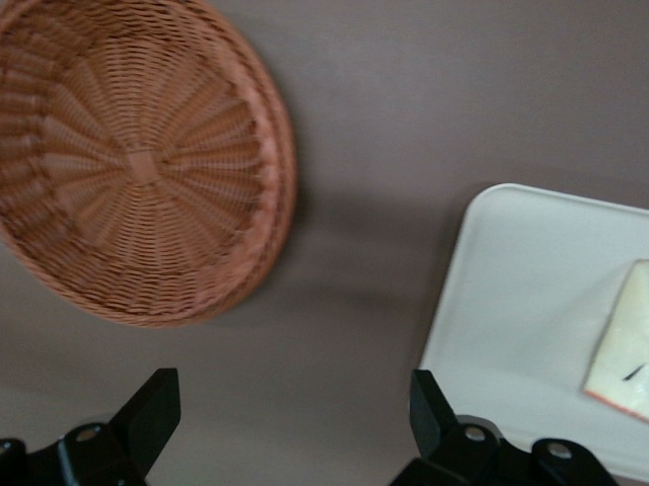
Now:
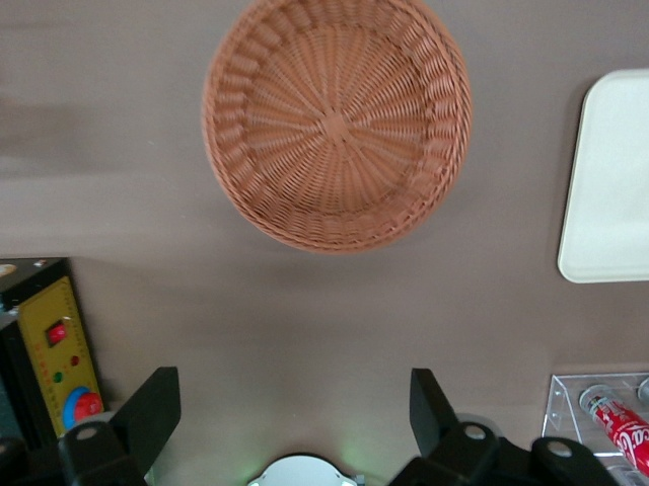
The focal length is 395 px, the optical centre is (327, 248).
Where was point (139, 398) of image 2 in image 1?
on the gripper
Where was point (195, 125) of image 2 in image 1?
out of view
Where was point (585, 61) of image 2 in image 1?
[476, 155]
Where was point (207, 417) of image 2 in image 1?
out of view
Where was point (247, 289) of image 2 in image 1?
[38, 331]
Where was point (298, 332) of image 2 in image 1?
[94, 395]
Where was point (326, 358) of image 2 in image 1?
hidden
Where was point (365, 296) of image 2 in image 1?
hidden
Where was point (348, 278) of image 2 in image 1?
[156, 349]
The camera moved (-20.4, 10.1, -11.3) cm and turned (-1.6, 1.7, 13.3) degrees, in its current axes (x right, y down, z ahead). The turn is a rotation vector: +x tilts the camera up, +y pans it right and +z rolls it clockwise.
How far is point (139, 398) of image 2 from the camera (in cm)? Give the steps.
Match in image 1: it moves with the camera, so can't triangulate
Depth ≈ 12.3 cm
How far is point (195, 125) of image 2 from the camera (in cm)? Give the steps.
Match in image 1: out of view, so can't triangulate
Depth ≈ 48.2 cm
